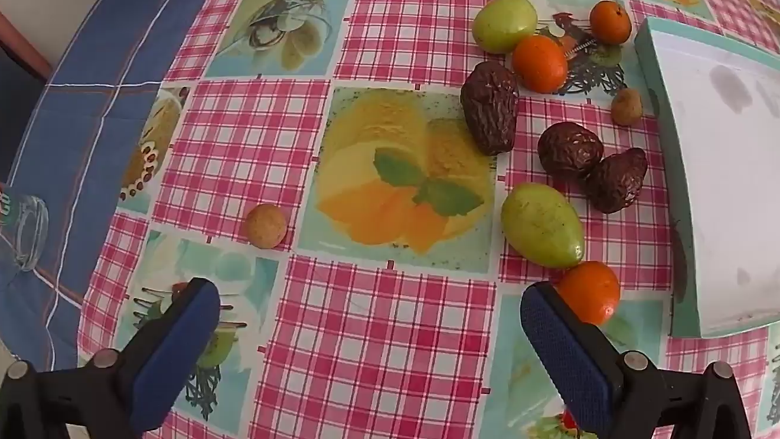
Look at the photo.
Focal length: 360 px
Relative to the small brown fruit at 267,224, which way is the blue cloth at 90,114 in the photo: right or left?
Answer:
Left.
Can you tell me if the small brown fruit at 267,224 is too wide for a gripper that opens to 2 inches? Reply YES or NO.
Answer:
NO.
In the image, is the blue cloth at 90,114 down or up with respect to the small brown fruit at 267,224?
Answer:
Up.
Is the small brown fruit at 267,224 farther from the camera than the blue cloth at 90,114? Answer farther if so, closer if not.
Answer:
Closer.
